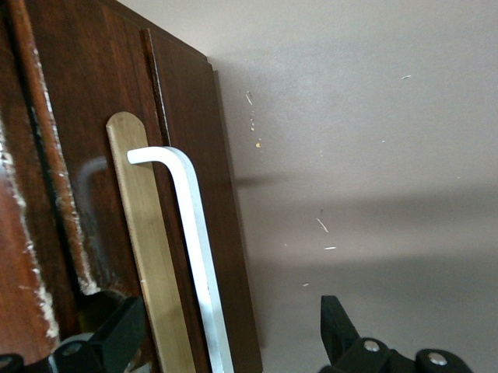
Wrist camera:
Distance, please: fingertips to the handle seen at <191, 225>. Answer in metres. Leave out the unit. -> 0.049
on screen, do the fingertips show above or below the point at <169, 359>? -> above
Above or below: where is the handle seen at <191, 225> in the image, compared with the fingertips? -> above
